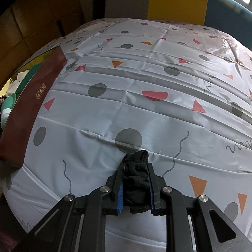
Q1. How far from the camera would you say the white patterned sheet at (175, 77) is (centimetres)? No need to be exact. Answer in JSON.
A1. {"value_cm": 18}

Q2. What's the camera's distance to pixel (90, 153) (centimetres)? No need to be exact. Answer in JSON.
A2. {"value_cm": 13}

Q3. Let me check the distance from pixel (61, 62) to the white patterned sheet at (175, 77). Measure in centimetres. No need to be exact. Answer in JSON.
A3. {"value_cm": 26}

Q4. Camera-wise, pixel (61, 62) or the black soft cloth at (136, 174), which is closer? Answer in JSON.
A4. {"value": "black soft cloth at (136, 174)"}

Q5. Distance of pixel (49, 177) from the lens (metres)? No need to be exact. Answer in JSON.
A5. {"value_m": 0.12}

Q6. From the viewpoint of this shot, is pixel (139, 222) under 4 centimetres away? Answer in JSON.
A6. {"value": false}

